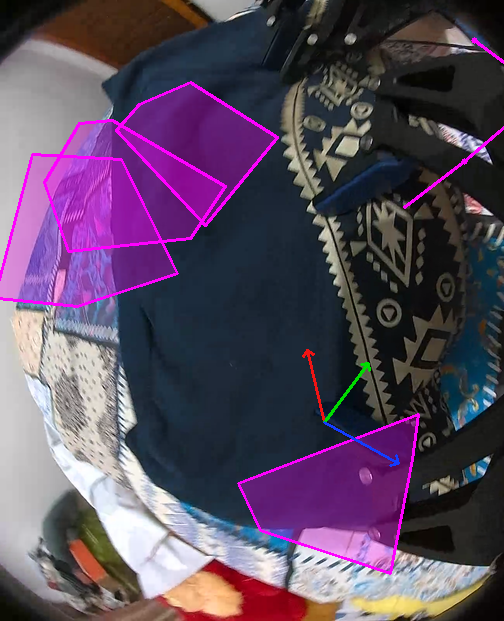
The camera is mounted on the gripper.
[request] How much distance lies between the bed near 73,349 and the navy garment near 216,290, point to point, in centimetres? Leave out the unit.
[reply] 31.2
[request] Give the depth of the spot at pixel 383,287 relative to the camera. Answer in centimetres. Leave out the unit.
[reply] 9.1
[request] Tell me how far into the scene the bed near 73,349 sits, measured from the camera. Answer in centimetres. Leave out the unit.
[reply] 28.7
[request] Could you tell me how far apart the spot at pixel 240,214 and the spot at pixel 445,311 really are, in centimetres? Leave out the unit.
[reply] 10.9
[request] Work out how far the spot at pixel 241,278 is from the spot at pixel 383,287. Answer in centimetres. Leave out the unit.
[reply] 6.6
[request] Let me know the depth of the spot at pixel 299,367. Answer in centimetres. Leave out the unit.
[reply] 10.7
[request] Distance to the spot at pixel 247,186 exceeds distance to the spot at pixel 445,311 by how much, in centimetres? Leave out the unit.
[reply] 3.7
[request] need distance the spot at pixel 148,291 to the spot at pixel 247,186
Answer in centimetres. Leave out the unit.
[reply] 8.2
